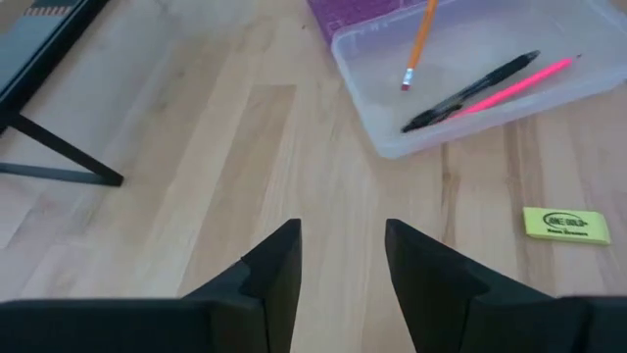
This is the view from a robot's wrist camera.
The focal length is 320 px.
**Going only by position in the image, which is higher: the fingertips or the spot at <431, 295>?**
The fingertips.

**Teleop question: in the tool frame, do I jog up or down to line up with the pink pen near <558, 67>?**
up

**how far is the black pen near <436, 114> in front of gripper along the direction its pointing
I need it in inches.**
6.9

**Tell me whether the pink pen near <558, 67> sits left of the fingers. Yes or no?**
No.

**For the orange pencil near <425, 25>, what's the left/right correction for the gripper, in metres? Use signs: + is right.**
+0.095

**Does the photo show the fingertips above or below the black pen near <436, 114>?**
Below.

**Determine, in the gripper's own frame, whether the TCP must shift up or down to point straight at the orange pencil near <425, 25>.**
up

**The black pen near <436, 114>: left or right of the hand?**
right

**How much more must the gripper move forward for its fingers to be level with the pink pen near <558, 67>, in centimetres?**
18.7

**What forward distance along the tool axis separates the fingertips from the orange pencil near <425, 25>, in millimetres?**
240

